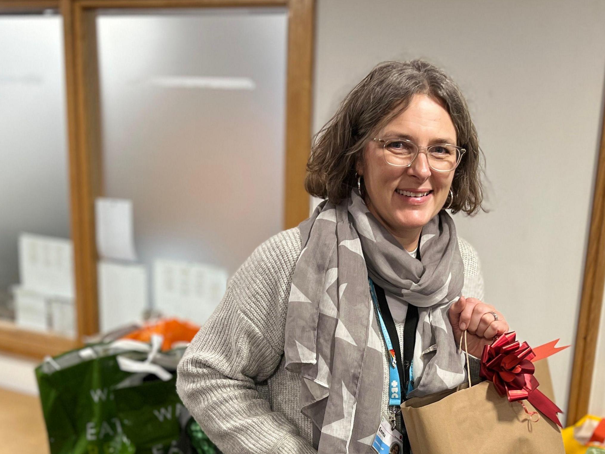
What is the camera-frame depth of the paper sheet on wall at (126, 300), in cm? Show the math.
Opposite edges: (106, 259), (106, 332)
True size across the line of sight ≈ 28.2 cm
Size in the image = 332 - 259 = 73 px
Focal length ≈ 650 px
Distance from the camera = focal length * true size / size in the image = 650 * 28.2 / 73 = 251.1 cm
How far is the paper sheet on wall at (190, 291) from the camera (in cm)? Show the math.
Opposite edges: (152, 290), (225, 290)
True size across the line of sight ≈ 27.6 cm
Size in the image = 225 - 152 = 73 px
Distance from the camera = focal length * true size / size in the image = 650 * 27.6 / 73 = 245.8 cm
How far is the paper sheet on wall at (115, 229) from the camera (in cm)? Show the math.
Opposite edges: (113, 198), (117, 260)
True size across the line of sight ≈ 23.7 cm
Size in the image = sqrt((117 - 113)^2 + (260 - 198)^2) = 62 px
Distance from the camera = focal length * true size / size in the image = 650 * 23.7 / 62 = 248.5 cm
